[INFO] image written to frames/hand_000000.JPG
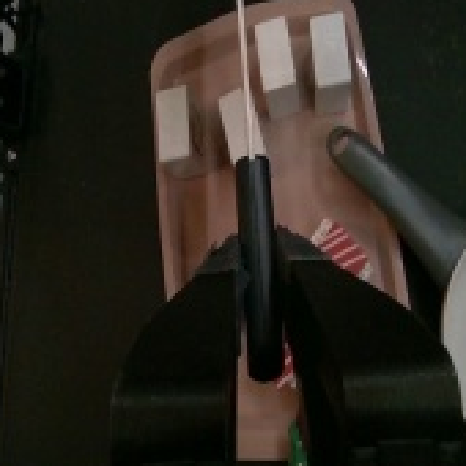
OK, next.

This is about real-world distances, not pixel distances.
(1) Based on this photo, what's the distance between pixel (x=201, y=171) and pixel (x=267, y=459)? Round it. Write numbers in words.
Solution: Six inches.
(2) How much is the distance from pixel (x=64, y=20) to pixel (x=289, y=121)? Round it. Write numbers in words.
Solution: Eight inches.
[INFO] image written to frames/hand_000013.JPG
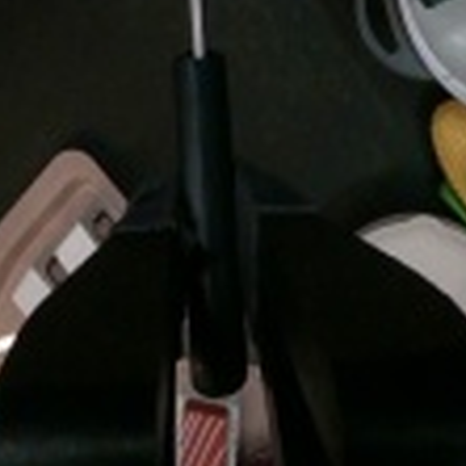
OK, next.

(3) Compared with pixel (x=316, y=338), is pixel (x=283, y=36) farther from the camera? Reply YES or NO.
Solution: YES.
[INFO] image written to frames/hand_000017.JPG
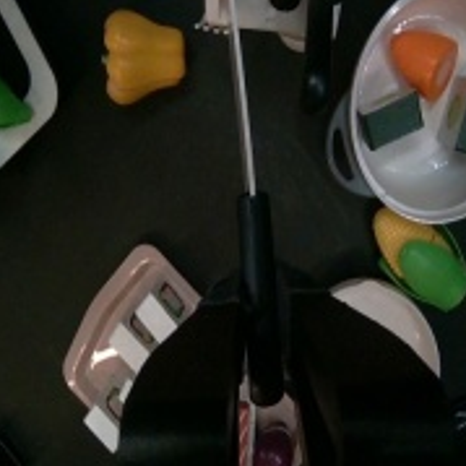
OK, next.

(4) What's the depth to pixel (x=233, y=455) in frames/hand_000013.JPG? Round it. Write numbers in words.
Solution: Fifteen inches.
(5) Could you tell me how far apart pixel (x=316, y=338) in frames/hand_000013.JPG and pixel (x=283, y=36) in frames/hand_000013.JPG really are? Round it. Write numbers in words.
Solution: Eleven inches.
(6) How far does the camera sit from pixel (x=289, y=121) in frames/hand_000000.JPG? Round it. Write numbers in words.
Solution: Eleven inches.
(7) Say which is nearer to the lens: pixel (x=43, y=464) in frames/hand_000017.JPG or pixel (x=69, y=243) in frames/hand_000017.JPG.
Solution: Pixel (x=69, y=243) in frames/hand_000017.JPG.
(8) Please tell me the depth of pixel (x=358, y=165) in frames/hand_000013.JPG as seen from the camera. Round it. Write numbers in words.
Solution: Fourteen inches.
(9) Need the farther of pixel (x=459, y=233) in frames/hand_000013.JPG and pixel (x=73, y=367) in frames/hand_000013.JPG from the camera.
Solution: Pixel (x=459, y=233) in frames/hand_000013.JPG.
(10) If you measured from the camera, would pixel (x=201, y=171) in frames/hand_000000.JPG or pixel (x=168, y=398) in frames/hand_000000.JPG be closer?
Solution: Pixel (x=168, y=398) in frames/hand_000000.JPG.
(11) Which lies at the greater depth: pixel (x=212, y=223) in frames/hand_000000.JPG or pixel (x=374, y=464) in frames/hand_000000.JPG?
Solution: Pixel (x=212, y=223) in frames/hand_000000.JPG.
